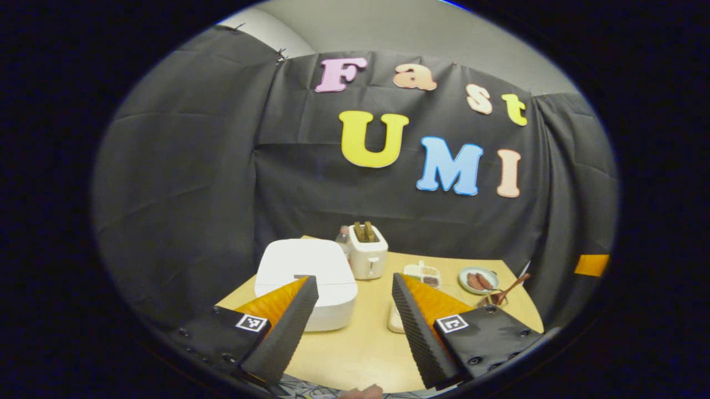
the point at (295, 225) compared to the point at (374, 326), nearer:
the point at (374, 326)
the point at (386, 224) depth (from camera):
941 mm
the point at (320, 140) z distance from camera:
889 mm
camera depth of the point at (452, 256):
886 mm
